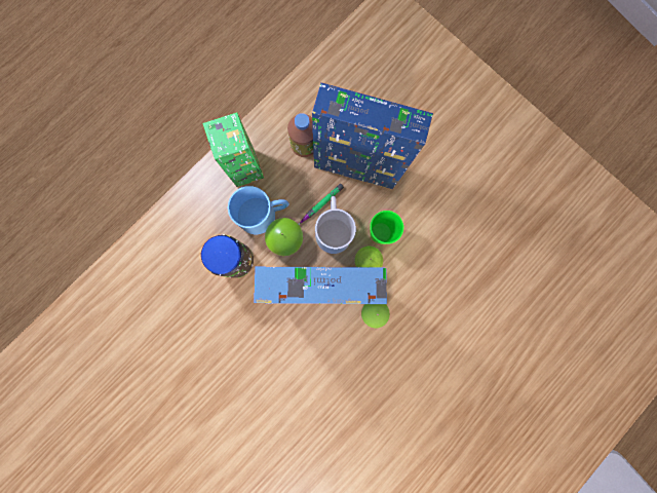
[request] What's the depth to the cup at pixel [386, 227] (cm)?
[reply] About 90.9 centimetres.
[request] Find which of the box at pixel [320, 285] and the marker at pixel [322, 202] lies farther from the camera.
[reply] The marker.
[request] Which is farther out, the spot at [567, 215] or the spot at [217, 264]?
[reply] The spot at [567, 215].
